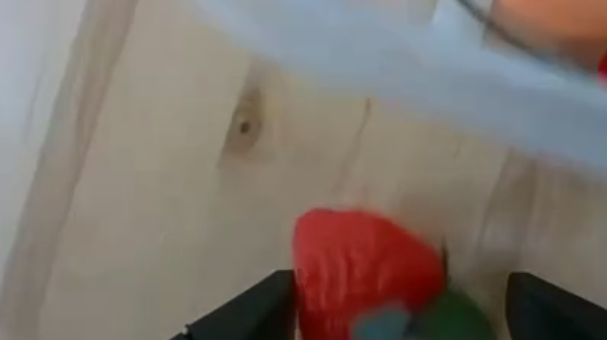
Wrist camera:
[request] lateral offset of the berry at (363, 281) from the gripper fingers, in meters? Leave out the unit. Positive means right.
[reply] -0.009
